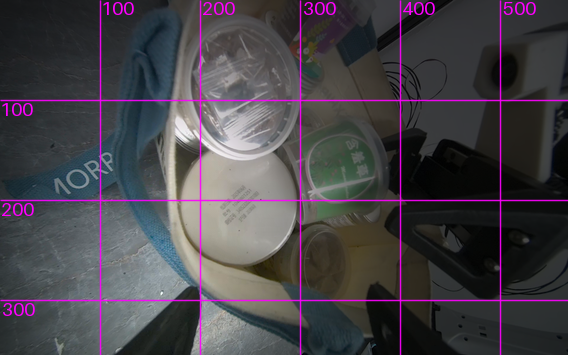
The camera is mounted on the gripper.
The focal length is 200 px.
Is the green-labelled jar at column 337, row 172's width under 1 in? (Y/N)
N
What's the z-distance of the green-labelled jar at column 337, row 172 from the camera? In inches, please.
6.0
